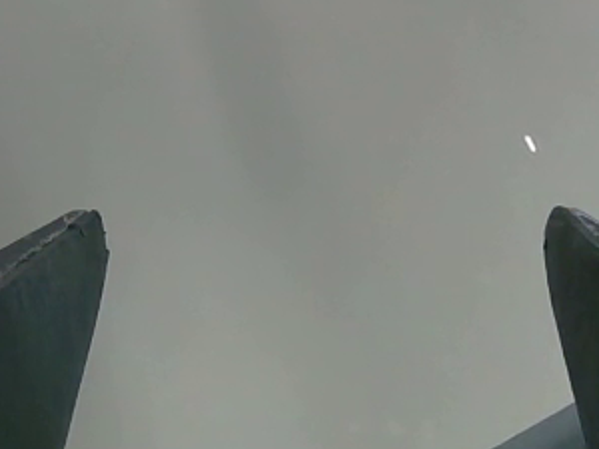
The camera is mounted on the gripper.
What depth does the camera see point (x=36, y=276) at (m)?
Looks like 0.118 m.
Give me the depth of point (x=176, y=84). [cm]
30.9 cm from the camera.
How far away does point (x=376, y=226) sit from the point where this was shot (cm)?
Its depth is about 33.4 cm.
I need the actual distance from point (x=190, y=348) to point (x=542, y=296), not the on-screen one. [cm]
Around 15.8 cm, point to point.
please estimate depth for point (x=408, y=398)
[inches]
13.6 in, roughly.
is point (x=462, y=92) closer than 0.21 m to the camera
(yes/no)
no
